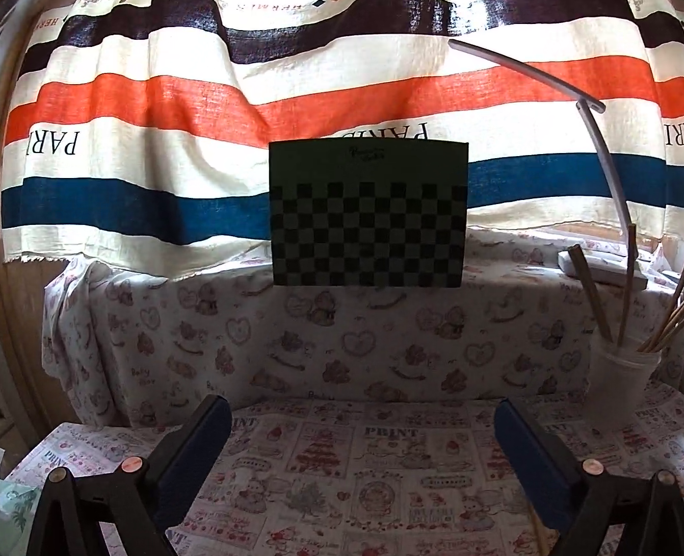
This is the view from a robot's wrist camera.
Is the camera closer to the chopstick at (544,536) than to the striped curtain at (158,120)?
Yes
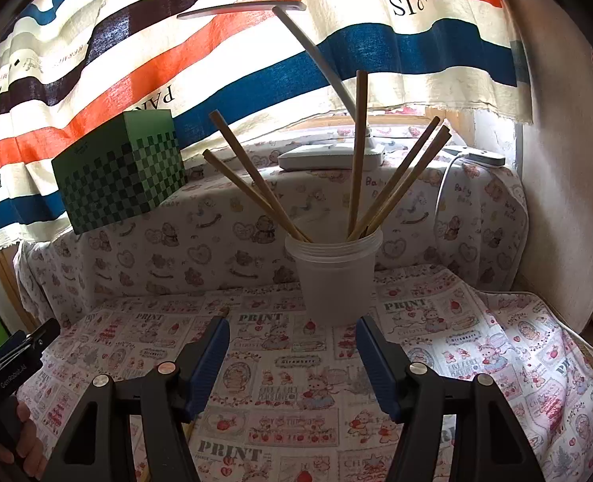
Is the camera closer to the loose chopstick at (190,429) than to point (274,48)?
Yes
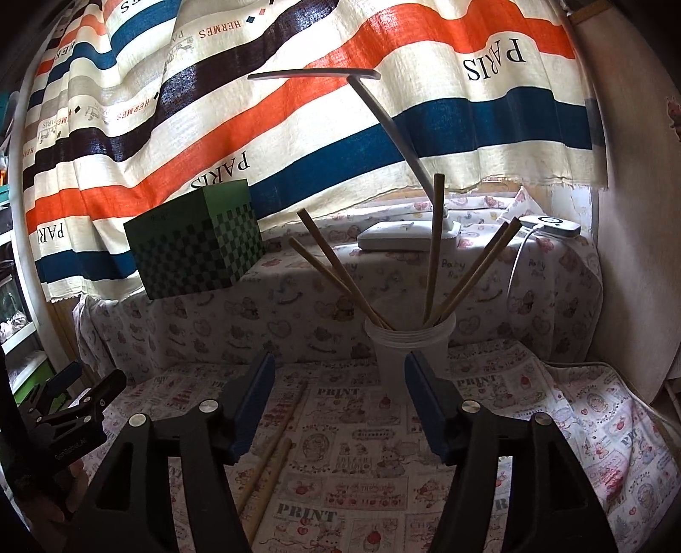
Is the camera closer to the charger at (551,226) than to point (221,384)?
Yes
